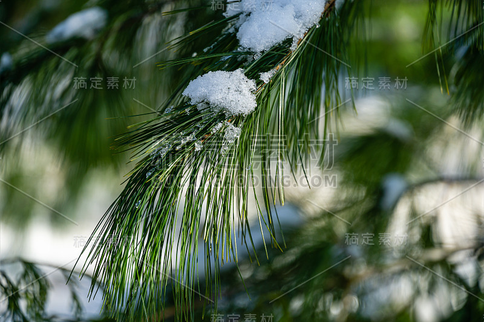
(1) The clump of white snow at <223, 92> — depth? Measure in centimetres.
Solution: 26.1
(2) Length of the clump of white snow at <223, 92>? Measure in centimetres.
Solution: 5.0
